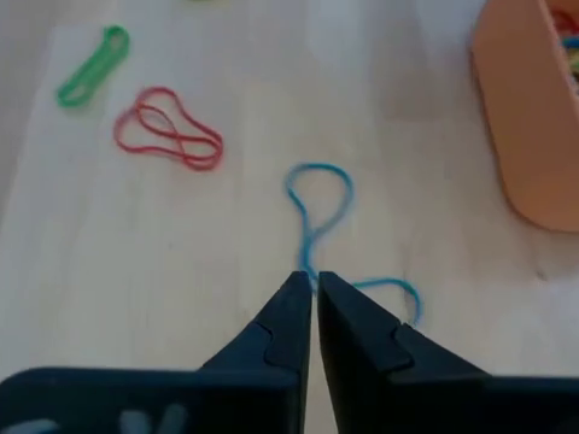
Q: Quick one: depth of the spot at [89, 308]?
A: 20.4 centimetres from the camera.
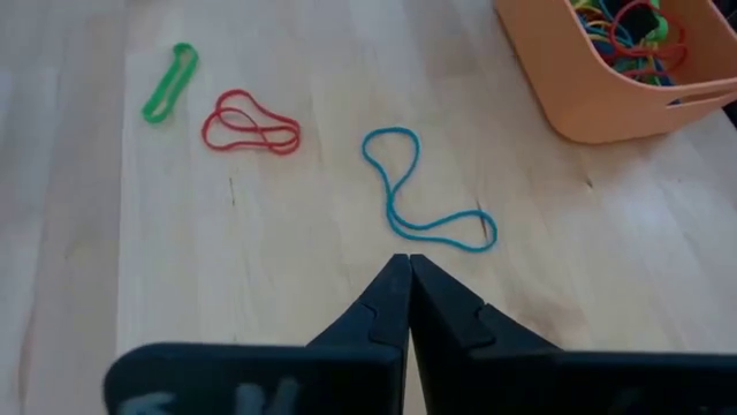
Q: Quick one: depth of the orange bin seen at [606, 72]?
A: 20.8 centimetres from the camera.
